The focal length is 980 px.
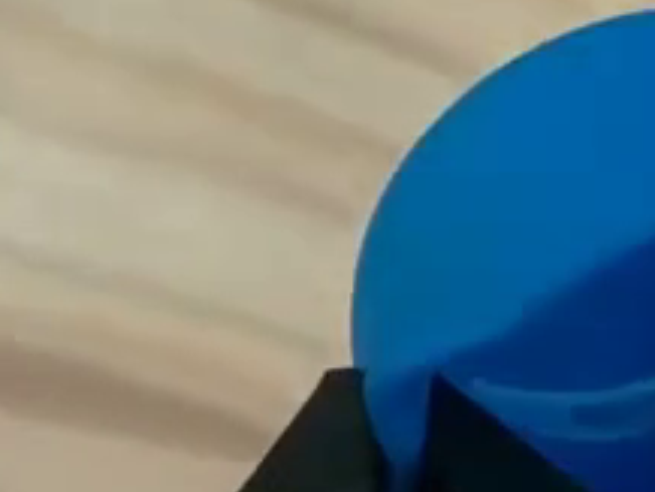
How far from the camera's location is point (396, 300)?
0.339 feet

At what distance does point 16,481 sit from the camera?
0.298 metres

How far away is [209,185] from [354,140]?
0.147 ft

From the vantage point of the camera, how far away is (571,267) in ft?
0.282

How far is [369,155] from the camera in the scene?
291mm

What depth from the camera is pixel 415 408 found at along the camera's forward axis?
0.304ft

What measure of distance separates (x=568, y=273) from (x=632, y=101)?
25 mm

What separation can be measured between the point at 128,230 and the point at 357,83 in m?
0.081

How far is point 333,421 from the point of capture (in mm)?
89

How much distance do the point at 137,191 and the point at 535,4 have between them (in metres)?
0.129

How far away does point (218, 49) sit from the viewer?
0.281m

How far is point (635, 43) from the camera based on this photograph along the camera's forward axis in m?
0.110

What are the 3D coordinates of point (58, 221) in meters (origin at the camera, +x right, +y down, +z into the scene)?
(-0.079, -0.007, 0.285)

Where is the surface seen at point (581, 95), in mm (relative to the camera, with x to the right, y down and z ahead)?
(27, -16, 106)

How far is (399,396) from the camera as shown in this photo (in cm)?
9.3

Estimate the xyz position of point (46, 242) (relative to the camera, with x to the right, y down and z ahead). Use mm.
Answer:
(-83, -1, 286)

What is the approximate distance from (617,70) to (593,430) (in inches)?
2.60
